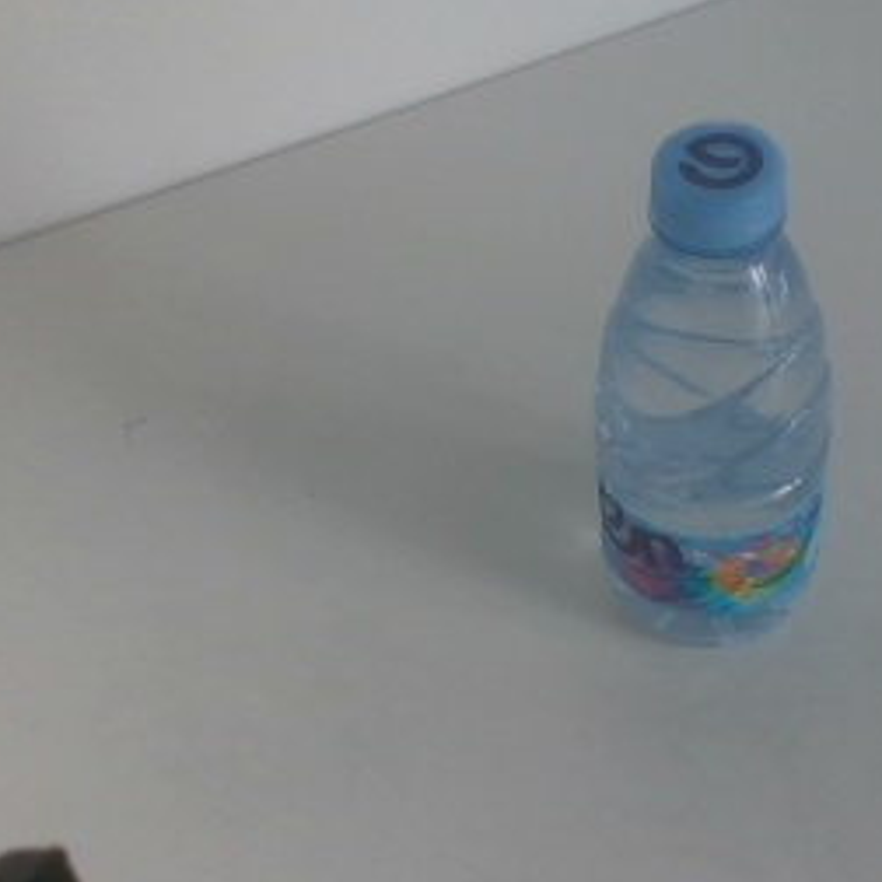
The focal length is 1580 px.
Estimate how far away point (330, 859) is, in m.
0.431
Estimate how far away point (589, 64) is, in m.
0.648
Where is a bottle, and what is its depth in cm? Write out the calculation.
Position in the image: (715, 393)
Opposite edges: (596, 383), (827, 383)
Apparent span = 827 − 596 = 231 px
Actual span ≈ 6.0 cm
Depth = focal length × actual span ÷ apparent span = 1580 × 6.0 ÷ 231 = 41.0 cm
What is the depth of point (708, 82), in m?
0.634
